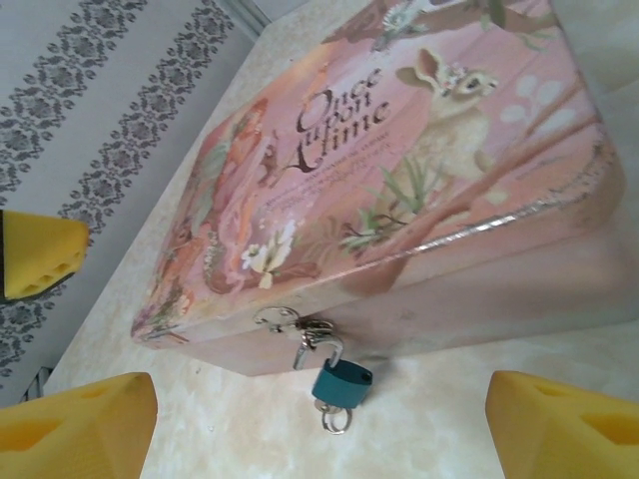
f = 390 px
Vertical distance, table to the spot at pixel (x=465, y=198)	8.6 cm
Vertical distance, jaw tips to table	10.0 cm
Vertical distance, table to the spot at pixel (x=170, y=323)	8.5 cm
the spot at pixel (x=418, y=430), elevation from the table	0.0 cm
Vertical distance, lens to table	17.2 cm
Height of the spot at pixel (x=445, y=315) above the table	3.7 cm
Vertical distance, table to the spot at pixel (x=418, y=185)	8.6 cm
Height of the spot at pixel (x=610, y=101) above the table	0.0 cm
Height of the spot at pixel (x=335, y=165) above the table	8.5 cm
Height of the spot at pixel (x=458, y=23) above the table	8.6 cm
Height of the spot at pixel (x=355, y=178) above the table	8.5 cm
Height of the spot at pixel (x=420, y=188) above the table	8.6 cm
